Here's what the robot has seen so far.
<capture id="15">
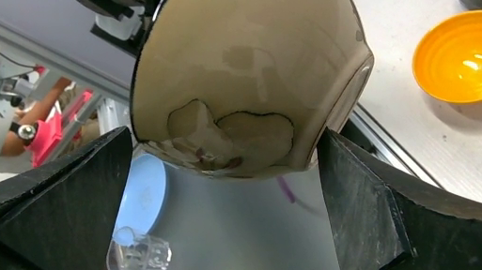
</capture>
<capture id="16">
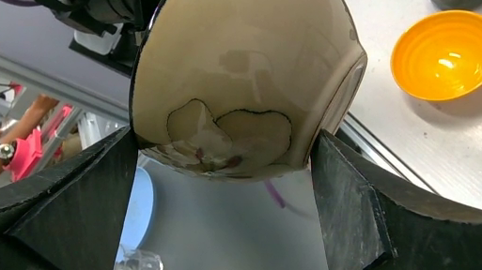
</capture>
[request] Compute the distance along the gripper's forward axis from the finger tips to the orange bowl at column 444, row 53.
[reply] 10.7 inches
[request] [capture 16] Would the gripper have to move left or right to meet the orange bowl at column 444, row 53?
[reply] Right
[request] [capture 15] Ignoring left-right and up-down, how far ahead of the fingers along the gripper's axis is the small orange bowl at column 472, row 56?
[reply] 10.0 inches
